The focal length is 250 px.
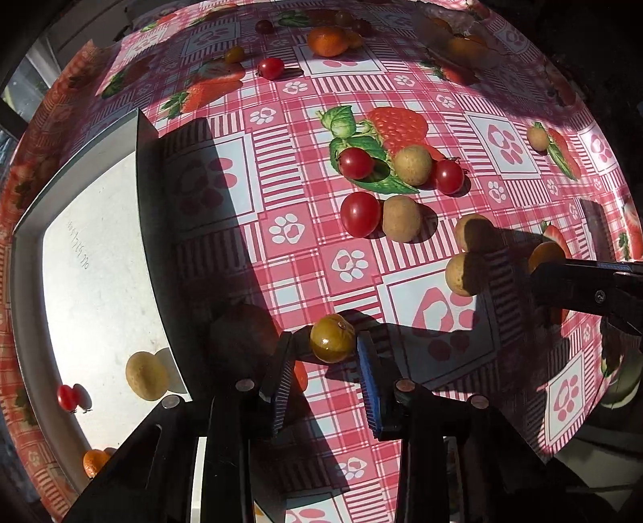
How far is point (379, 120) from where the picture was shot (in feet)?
0.500

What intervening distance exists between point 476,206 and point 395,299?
0.091m

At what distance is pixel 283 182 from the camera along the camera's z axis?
0.141 metres

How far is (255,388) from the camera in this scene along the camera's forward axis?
0.254 ft

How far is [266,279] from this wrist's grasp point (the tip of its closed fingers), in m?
0.045

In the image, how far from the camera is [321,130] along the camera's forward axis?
0.149 meters

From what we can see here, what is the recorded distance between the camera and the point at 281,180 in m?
0.141

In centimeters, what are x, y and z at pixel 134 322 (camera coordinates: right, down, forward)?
(-11.8, 3.0, 12.0)

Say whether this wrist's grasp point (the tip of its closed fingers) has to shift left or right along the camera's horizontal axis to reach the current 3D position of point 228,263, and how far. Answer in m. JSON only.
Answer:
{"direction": "left", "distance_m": 0.054}

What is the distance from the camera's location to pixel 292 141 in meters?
0.146

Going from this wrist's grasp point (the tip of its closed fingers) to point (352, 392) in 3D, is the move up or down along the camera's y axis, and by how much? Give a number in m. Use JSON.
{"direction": "down", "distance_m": 0.030}

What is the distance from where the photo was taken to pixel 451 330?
13.1cm

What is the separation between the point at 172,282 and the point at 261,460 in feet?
0.383

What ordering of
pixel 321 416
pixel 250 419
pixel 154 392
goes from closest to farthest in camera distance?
pixel 250 419
pixel 154 392
pixel 321 416

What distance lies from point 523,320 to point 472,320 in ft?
0.169

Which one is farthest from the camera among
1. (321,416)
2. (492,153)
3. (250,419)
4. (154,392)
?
(492,153)

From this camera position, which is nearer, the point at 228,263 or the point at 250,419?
the point at 250,419

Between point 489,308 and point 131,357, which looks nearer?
point 131,357

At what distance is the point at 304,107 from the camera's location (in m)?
0.152

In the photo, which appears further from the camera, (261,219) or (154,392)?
(261,219)

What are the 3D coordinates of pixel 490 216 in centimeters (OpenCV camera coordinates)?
(11.8, -4.1, 14.4)

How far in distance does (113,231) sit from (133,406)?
12.1 centimetres

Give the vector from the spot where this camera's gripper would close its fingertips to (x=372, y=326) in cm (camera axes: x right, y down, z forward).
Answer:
(2.6, -0.7, 0.0)

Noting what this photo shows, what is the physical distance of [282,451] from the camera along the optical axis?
117 mm

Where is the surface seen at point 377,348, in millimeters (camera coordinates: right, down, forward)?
(29, 40, 129)

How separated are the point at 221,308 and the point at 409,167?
0.131 meters

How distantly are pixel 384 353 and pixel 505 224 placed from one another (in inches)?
5.03
